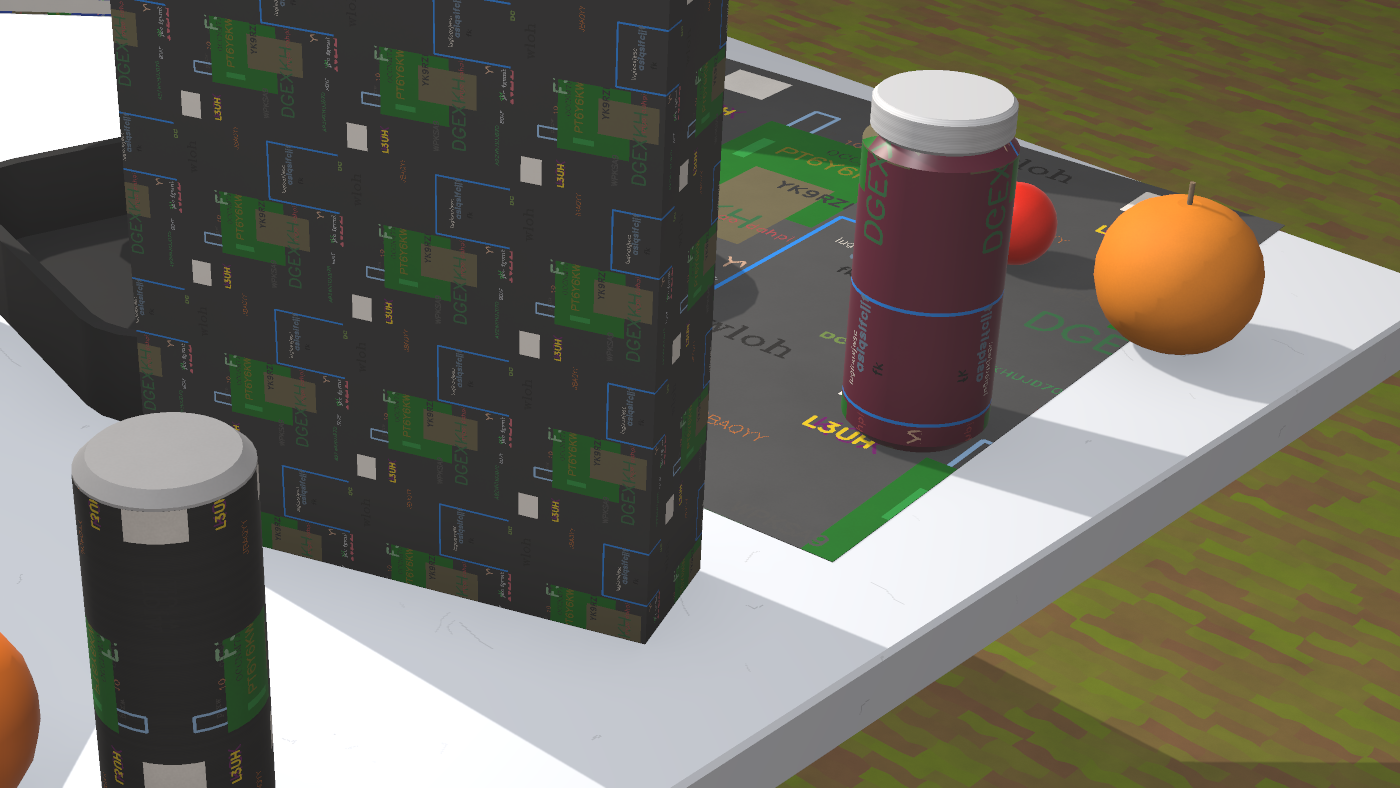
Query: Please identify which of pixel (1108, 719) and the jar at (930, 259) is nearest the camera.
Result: jar at (930, 259)
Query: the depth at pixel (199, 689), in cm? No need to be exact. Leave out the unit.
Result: 70
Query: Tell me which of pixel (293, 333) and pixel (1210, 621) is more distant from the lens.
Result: pixel (1210, 621)
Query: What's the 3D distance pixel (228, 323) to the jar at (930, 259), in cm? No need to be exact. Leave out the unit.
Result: 27
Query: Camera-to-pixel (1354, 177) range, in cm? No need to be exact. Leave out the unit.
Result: 286
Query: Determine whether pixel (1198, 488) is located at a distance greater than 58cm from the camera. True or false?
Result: true
